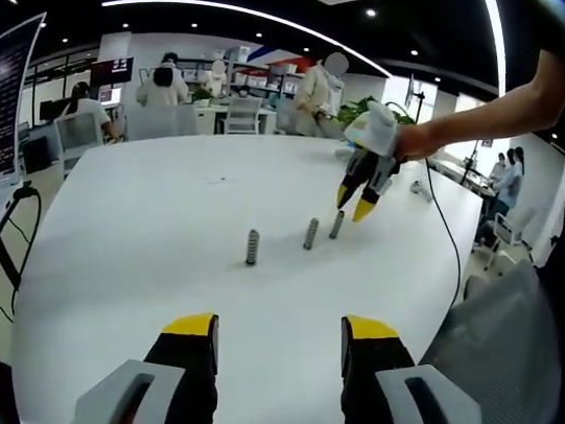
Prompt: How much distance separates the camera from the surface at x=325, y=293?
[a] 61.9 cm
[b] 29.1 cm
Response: [b]

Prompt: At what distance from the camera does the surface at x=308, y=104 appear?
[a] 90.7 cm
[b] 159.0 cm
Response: [b]

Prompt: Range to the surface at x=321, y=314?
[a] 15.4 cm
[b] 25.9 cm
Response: [b]

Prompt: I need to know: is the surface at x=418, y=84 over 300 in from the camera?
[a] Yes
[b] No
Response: [b]

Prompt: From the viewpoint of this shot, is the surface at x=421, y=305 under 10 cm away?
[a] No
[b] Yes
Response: [a]

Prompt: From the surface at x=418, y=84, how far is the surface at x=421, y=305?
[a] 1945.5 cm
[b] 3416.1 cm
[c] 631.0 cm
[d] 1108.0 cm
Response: [c]

